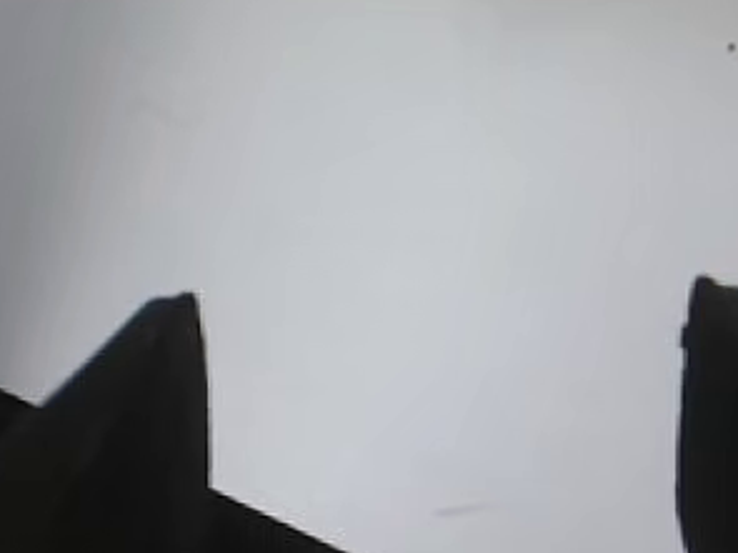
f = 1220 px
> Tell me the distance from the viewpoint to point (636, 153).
approximately 280 millimeters
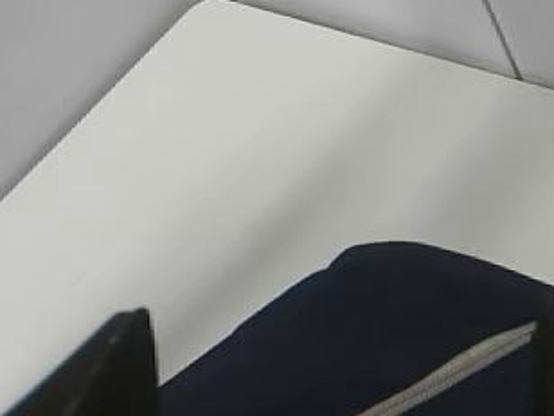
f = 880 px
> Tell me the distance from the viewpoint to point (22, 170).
approximately 850 millimeters
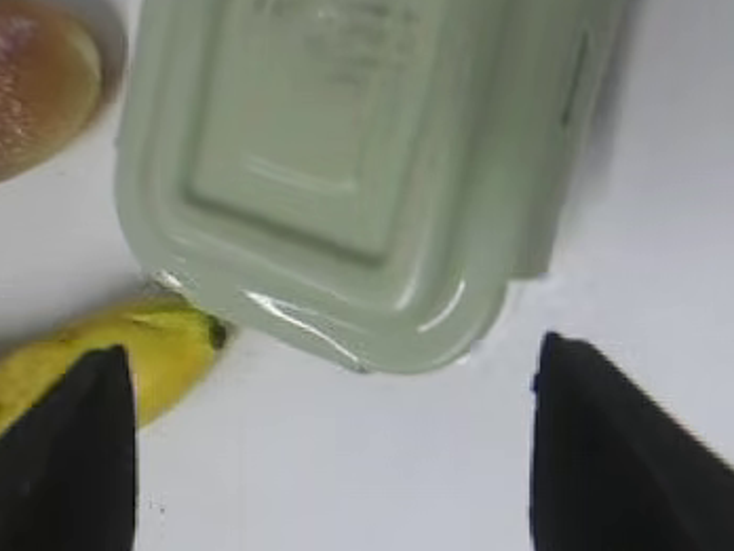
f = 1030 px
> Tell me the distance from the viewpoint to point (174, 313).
approximately 293 millimeters
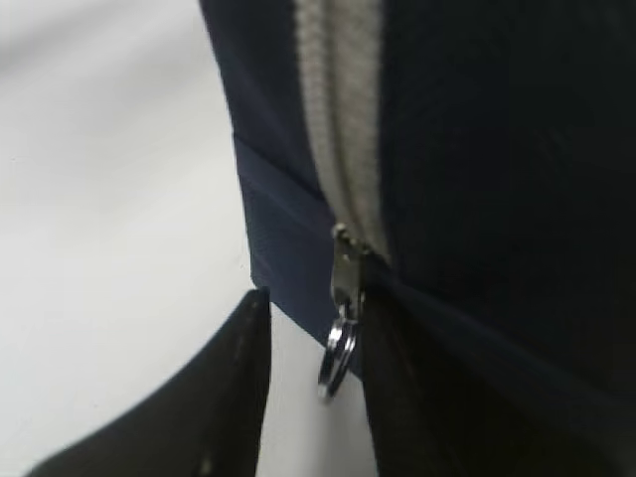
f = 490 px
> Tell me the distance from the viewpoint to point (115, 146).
approximately 281 millimeters
